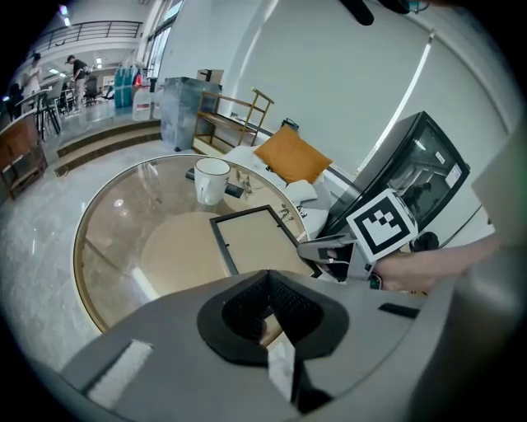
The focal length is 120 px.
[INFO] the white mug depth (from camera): 23.0 centimeters
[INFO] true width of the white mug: 6.6 centimeters
